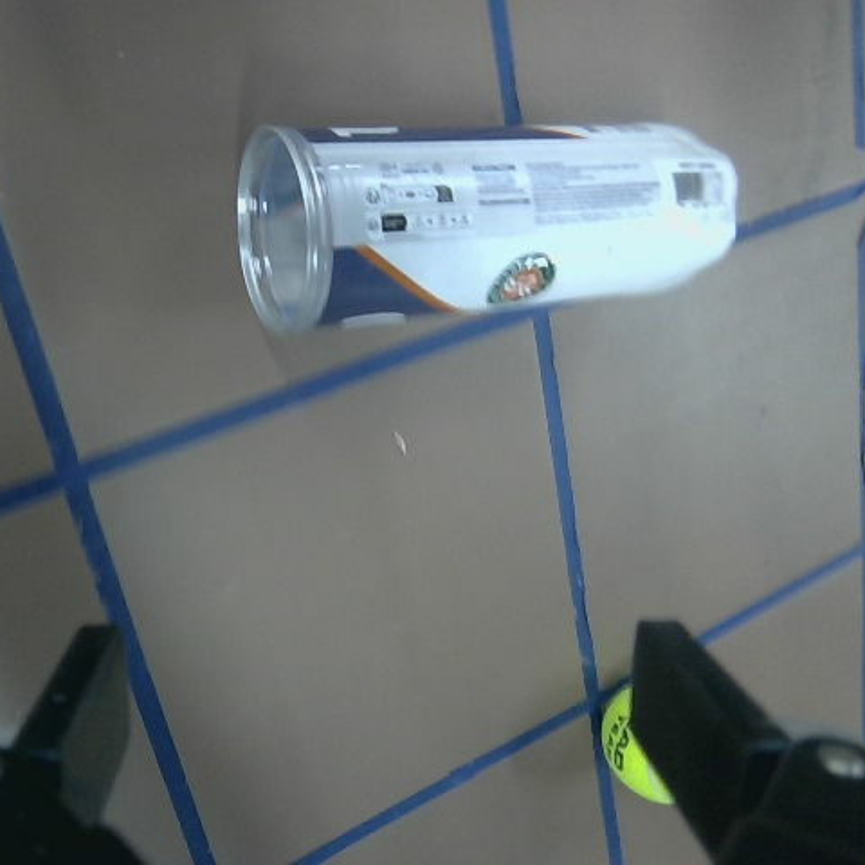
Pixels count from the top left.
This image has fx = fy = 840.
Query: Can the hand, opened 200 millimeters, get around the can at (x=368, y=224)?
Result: yes
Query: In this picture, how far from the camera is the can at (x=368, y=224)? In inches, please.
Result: approx. 11.8 inches
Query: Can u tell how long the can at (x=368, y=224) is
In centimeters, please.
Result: approx. 21.8 centimeters
